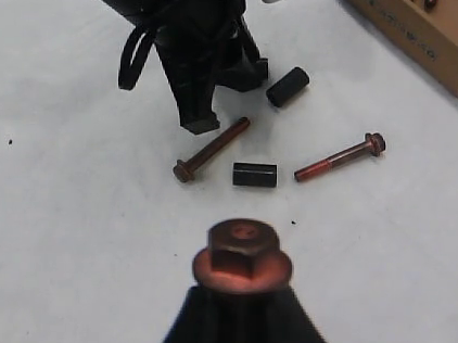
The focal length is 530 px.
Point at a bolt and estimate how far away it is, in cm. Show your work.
Pixel: (373, 147)
Endpoints: (301, 169), (383, 141)
Apparent size = √((383 − 301)² + (169 − 141)²) = 87 px
Actual size ≈ 6.7 cm
Distance = focal length × actual size ÷ apparent size = 530 × 6.7 ÷ 87 = 40.8 cm
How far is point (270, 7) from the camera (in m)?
0.477
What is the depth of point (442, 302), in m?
0.395
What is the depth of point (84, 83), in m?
0.458
